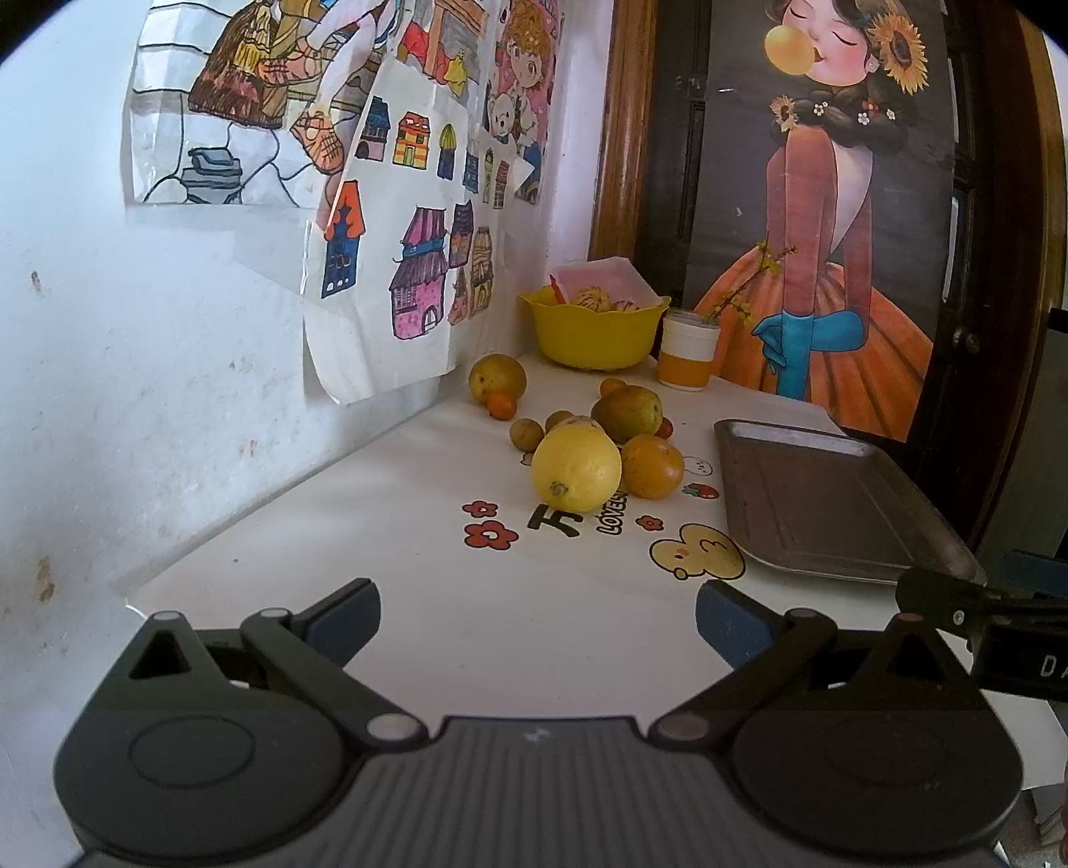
As the camera sees it, getting the yellow fruit at [576, 468] to the orange-and-white cup at [687, 350] takes a move of 18.1 cm to the right, 15.5 cm up and 35.0 cm forward.
The move from the yellow bowl at [580, 338] to the yellow fruit at [576, 468] in camera left/right, up/down and forward/back is 3.4 cm to the left, 16.5 cm down and 34.5 cm back.
To get the orange at [654, 468] to the position of the orange-and-white cup at [687, 350], move it in camera terms 12.5 cm to the right, 15.5 cm up and 30.8 cm forward.
